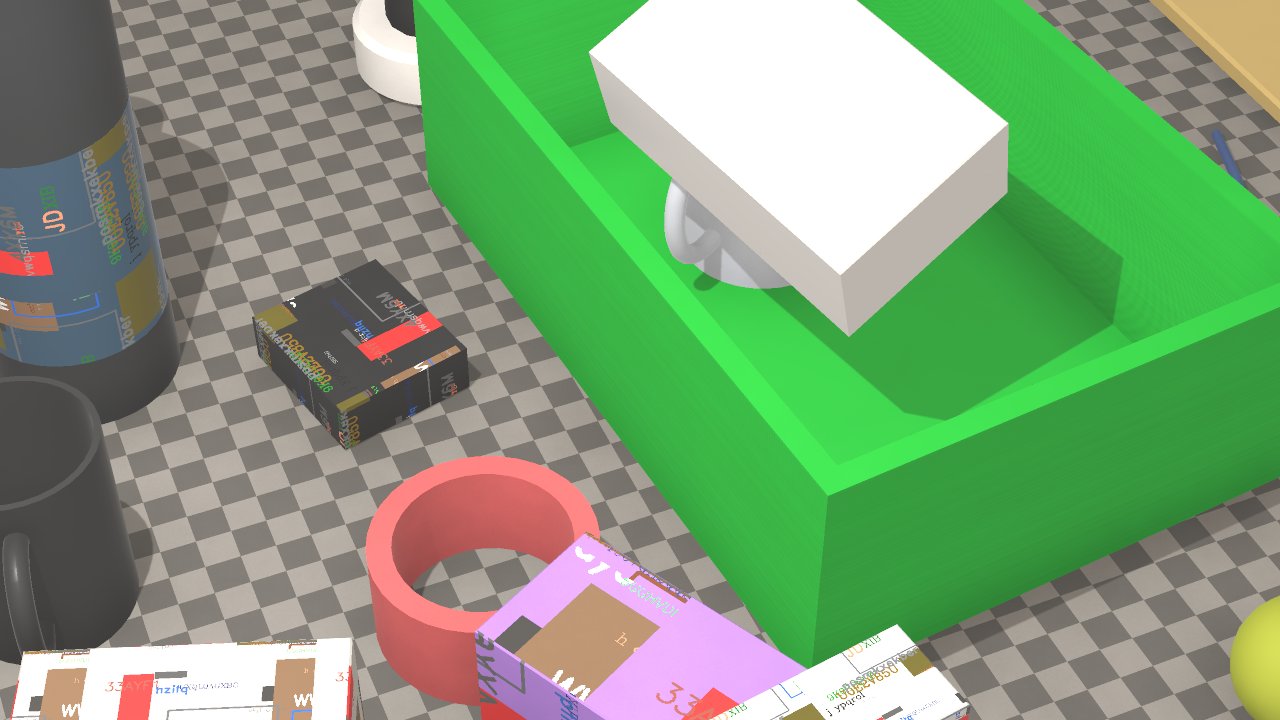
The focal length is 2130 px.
As far as I can tell, the box at column 808, row 138 is 90.9 centimetres from the camera.
The 3D distance between the box at column 808, row 138 and the mug at column 58, row 527 comes to 34.9 centimetres.
The mug at column 58, row 527 appears at a camera distance of 84.9 centimetres.
From the lens, point column 989, row 42 is about 106.0 centimetres away.
The segment joining point column 1186, row 132 and point column 909, row 419 has a length of 28.2 centimetres.
